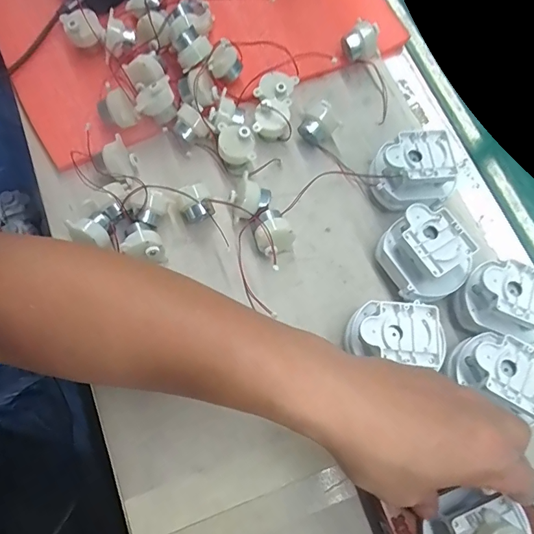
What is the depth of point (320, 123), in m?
0.370
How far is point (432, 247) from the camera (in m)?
0.311
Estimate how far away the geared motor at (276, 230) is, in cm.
34.8
